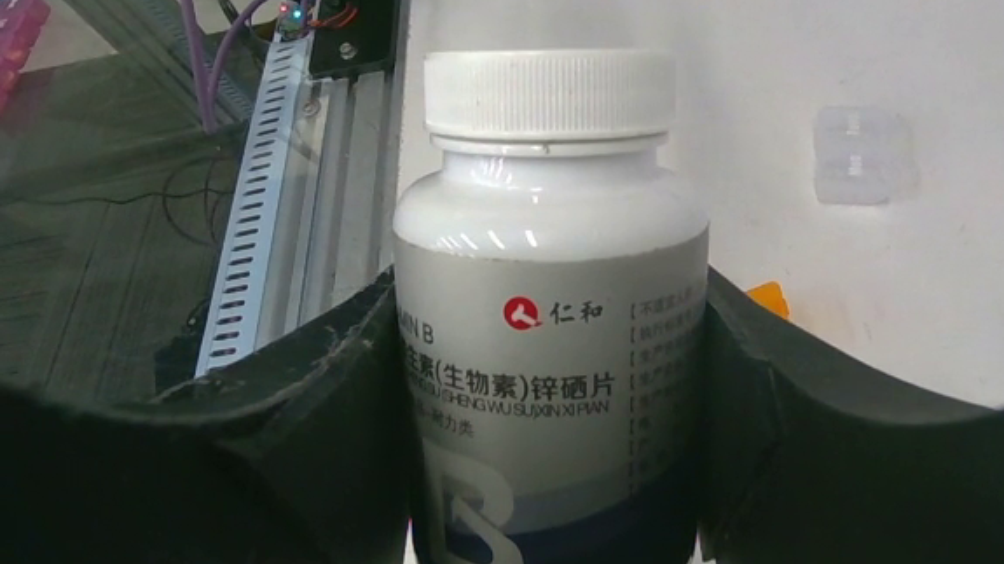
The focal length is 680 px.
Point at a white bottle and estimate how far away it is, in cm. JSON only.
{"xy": [550, 337], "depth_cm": 9.1}
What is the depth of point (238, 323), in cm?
43.1
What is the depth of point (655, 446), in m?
0.10
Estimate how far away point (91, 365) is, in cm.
44.0
